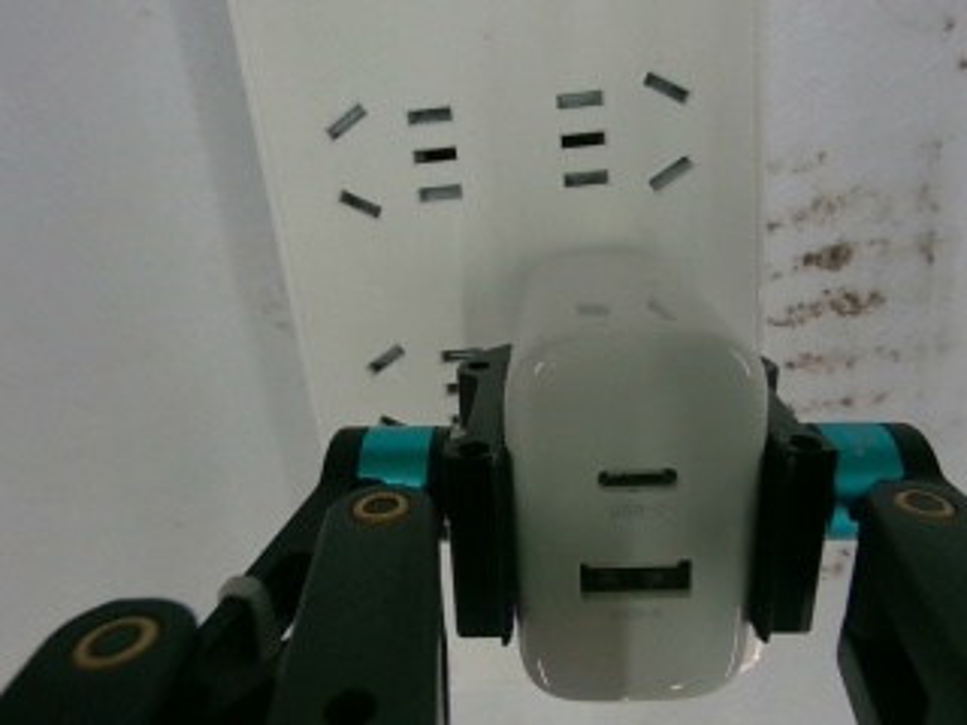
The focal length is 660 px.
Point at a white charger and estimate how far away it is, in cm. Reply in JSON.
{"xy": [636, 394], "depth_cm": 7.6}
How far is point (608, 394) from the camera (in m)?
0.076
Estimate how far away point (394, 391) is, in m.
0.124
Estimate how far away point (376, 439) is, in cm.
8.8
